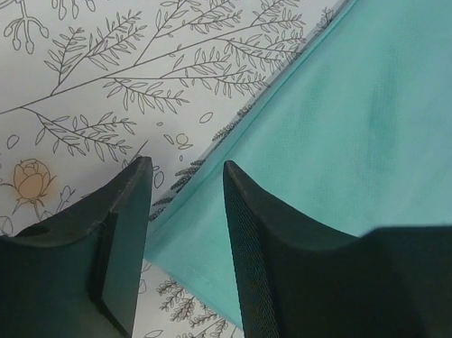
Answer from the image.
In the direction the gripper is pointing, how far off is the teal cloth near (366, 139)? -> approx. 4.6 cm
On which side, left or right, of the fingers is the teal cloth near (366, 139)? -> right
